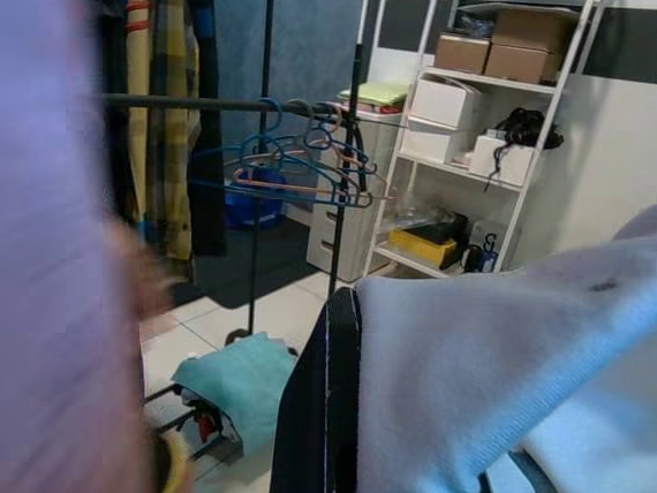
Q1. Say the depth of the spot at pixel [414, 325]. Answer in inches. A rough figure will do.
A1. 3 in from the camera.

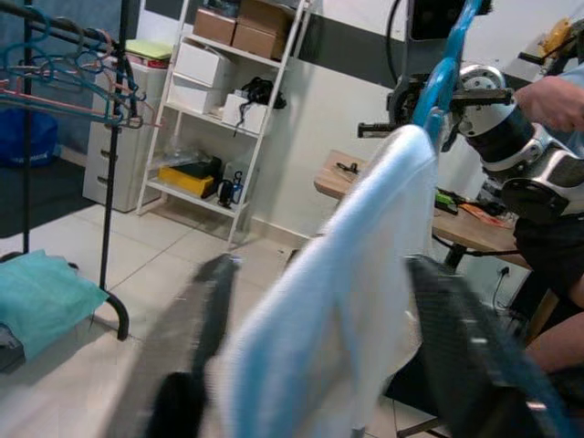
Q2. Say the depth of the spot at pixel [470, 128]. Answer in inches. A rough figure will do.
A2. 15 in from the camera.

